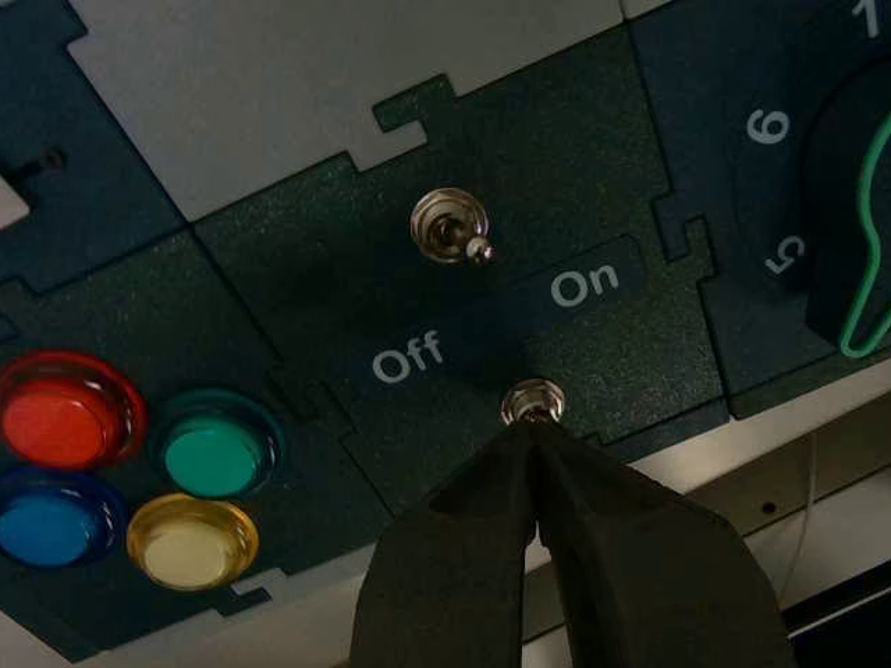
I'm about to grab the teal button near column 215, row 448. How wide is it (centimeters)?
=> 2.2 cm
